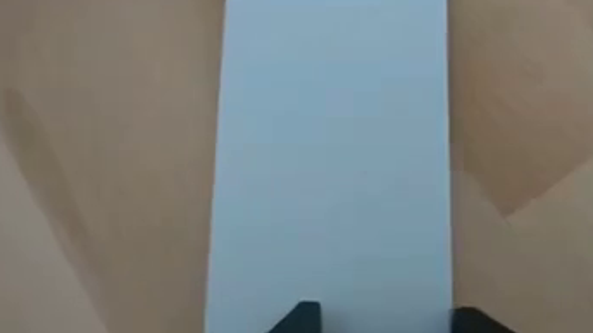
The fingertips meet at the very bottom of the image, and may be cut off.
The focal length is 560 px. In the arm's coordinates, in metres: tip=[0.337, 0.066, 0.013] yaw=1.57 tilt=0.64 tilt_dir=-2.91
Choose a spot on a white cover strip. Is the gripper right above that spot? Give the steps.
White cover strip: pixel (331, 233)
Where the gripper would land: (382, 331)
Offset right in the picture ≈ -0.010 m
Offset up in the picture ≈ 0.019 m
Picture right, in the arm's axes = (cos(yaw), sin(yaw)) = (cos(1.57), sin(1.57)) = (0.001, 1.000)
Picture up, in the arm's axes = (-sin(yaw), cos(yaw)) = (-1.000, 0.001)
Move = offset right × picture right + offset up × picture up = -0.010 × (0.001, 1.000) + 0.019 × (-1.000, 0.001) = (-0.019, -0.010) m
New position = tip + move = (0.337, 0.066) + (-0.019, -0.010) = (0.318, 0.056) m
Length of the move = √((-0.019)² + (-0.010)²) = 0.021 m
Lined up (within 0.02 m)? 0.021 ≥ 0.02, so no
